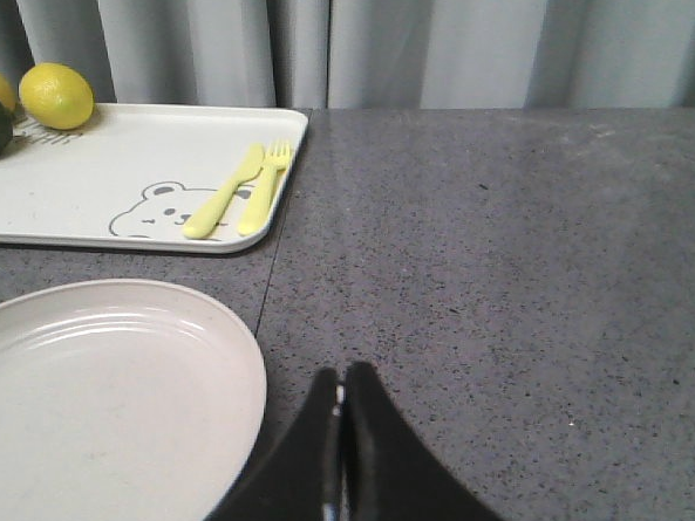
farther item, pixel (x=593, y=471) vs pixel (x=558, y=103)	pixel (x=558, y=103)
Euclidean distance pixel (x=515, y=165) to pixel (x=239, y=16)	0.331 m
nearer the camera, pixel (x=210, y=194) or pixel (x=239, y=16)	pixel (x=210, y=194)
pixel (x=486, y=129) depth value	0.624 m
depth reading for pixel (x=515, y=165)	0.552 m
pixel (x=516, y=155) depth value	0.571 m
pixel (x=516, y=155) to pixel (x=593, y=471) straight line	0.359 m
